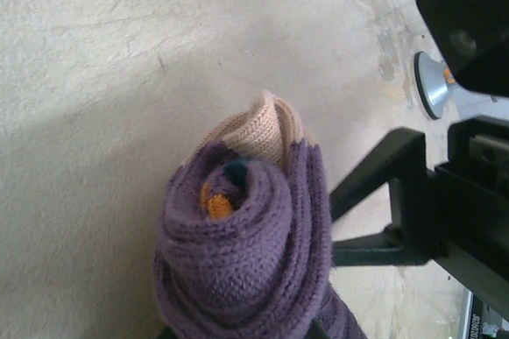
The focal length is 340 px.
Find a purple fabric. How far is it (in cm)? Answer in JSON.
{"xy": [241, 278], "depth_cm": 6.6}
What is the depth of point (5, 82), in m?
0.088
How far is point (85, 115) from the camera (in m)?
0.102
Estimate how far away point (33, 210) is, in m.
0.088
